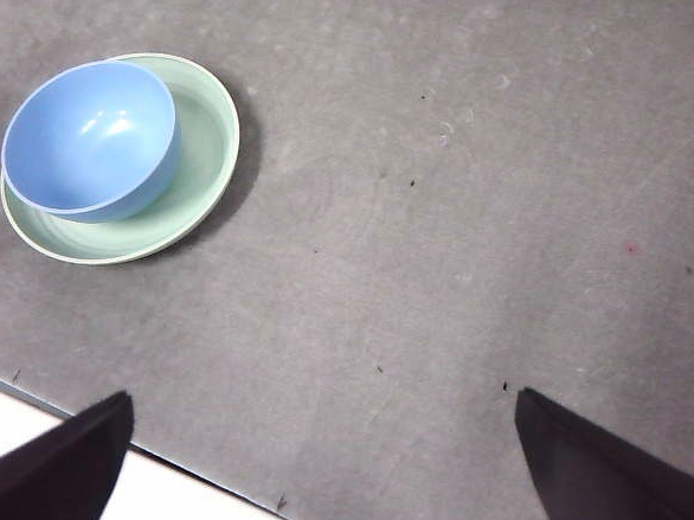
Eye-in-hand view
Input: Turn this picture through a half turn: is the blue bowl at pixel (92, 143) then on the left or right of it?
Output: right
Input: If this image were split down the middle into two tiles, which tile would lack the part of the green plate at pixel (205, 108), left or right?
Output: right
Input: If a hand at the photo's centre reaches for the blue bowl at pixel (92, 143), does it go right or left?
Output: left
